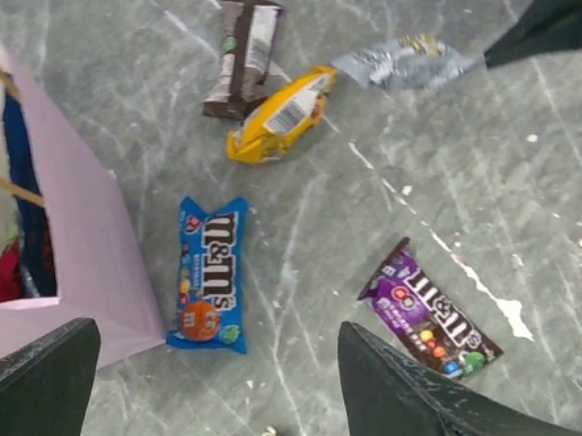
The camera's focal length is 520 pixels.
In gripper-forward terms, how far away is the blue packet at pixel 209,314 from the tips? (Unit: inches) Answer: 6.0
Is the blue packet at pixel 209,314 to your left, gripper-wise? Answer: Yep
